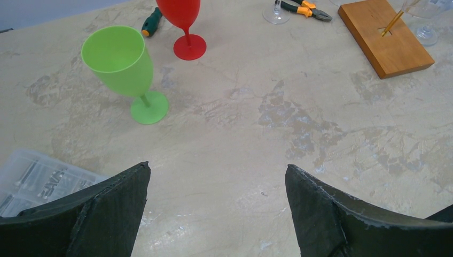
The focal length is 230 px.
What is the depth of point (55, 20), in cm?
54.8
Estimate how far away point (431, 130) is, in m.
0.446
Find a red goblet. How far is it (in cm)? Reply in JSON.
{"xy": [177, 13], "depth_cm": 39.3}
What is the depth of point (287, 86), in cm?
48.2
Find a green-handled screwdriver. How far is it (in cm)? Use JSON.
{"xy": [150, 26], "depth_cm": 51.4}
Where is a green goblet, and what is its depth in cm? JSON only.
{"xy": [115, 56], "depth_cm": 35.5}
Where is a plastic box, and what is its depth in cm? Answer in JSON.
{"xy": [40, 179], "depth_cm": 38.8}
